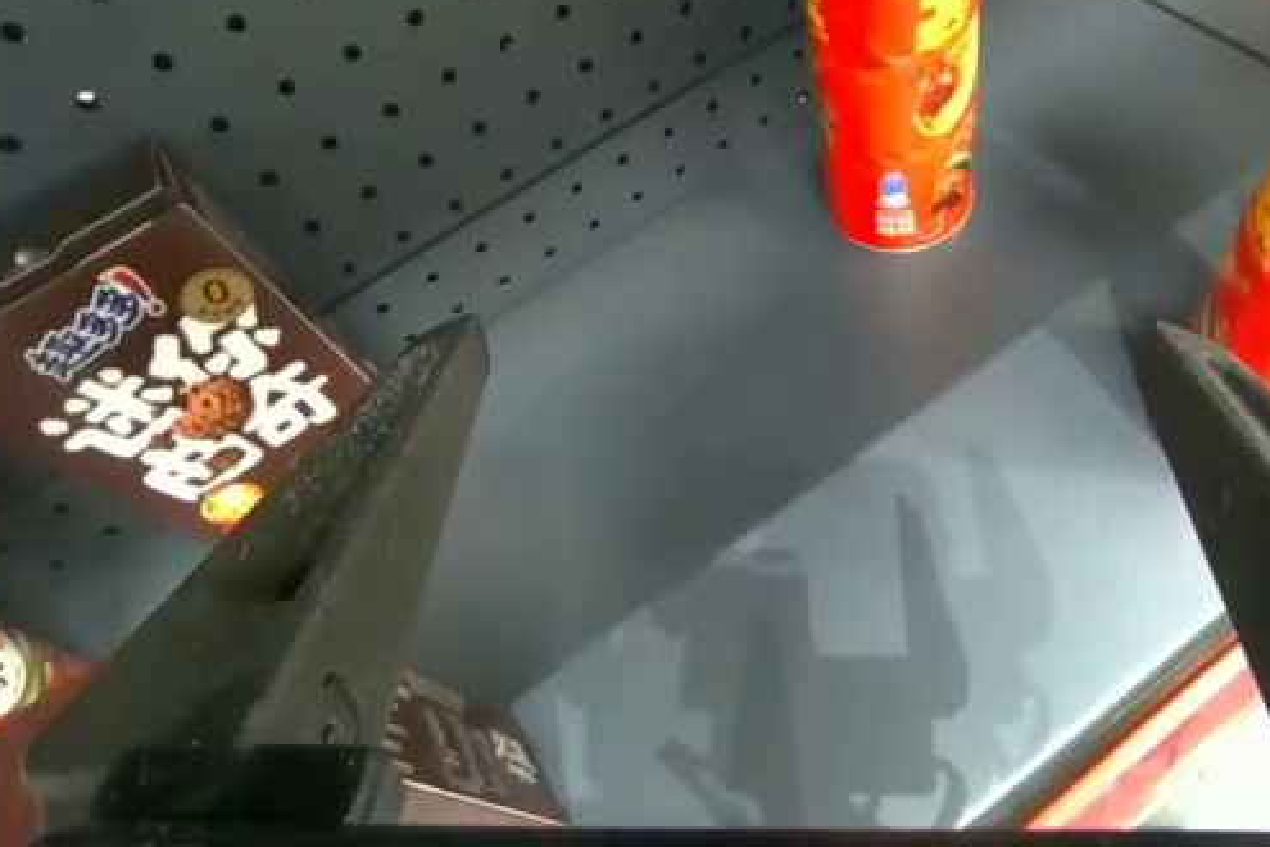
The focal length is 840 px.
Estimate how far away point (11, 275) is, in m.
0.240
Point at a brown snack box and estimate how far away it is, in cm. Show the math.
Pixel: (127, 355)
Opposite edges: (24, 450), (244, 242)
Apparent size = √((244 - 24)² + (450 - 242)²) = 303 px
Actual size ≈ 9.6 cm
Depth = focal length · actual size / apparent size = 840 · 9.6 / 303 = 26.6 cm
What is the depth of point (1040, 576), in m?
0.296
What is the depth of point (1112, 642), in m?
0.281
